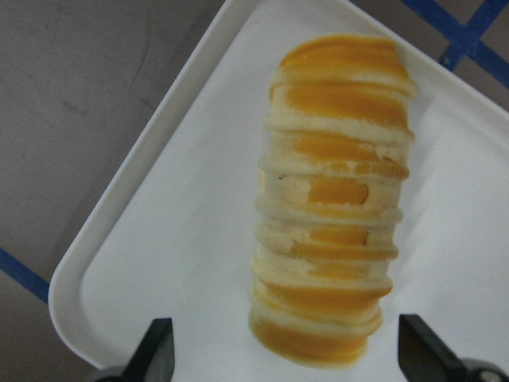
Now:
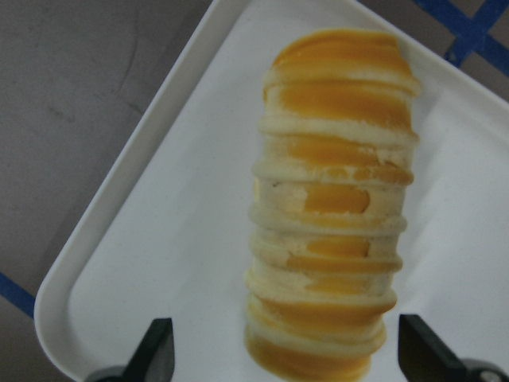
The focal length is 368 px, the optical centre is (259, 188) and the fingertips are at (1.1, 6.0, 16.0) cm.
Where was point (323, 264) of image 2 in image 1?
[325, 251]
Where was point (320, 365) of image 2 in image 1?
[321, 345]
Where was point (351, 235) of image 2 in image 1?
[351, 224]
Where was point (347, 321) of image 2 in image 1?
[347, 305]
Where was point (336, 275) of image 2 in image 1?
[337, 262]
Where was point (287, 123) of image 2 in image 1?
[293, 121]
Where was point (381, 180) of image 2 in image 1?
[379, 174]
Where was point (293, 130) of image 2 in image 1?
[298, 127]
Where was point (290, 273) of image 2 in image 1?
[294, 259]
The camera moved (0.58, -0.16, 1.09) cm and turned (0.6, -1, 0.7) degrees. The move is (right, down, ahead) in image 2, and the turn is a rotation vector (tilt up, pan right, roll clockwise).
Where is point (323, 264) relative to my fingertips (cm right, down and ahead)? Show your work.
Same point in image 1: (325, 251)
Lens distortion: small
With the camera's turn undone = (325, 251) rotated by (-0.6, 1, -0.7) degrees = (333, 254)
Shift in x = 333 - 323 = 10 px
Pixels from centre = 333 - 259 = 74 px
Depth = (focal length * move right - pixels from centre * move ahead) / shift = (368 * 0.58 - 74 * 1.09) / 10 = (213.44 - 80.66) / 10 = 132.78 / 10 = 13.3 cm
Right of the camera = (x - centre x) * depth / focal length = (323 - 259) * 13.3 / 368 = 2.3 cm
Down from the camera = (y - centre y) * depth / focal length = (264 - 188) * 13.3 / 368 = 2.7 cm
From the fingertips = (right, down, depth) - fingertips = (2.3, 2.7, 13.3) - (1.1, 6.0, 16.0) = (1.2, -3.3, -2.7) cm
Is that point where the fingertips would close? no
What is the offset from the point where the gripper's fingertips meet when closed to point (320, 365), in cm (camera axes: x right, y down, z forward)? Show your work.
Same point in image 1: (321, 345)
Lens distortion: small
With the camera's turn undone = (321, 345) rotated by (-0.6, 1, -0.7) degrees = (330, 349)
Shift in y = 349 - 365 = -16 px
Pixels from centre = 349 - 188 = 161 px
Depth = (focal length * move down - pixels from centre * move ahead) / shift = (368 * (-0.16) - 161 * 1.09) / (-16) = (-58.88 - 175.49) / (-16) = -234.37 / (-16) = 14.6 cm
Right of the camera = (x - centre x) * depth / focal length = (320 - 259) * 14.6 / 368 = 2.4 cm
Down from the camera = (y - centre y) * depth / focal length = (365 - 188) * 14.6 / 368 = 7.0 cm
From the fingertips = (right, down, depth) - fingertips = (2.4, 7.0, 14.6) - (1.1, 6.0, 16.0) = (1.3, 1.0, -1.4) cm
Is that point where the fingertips would close? yes
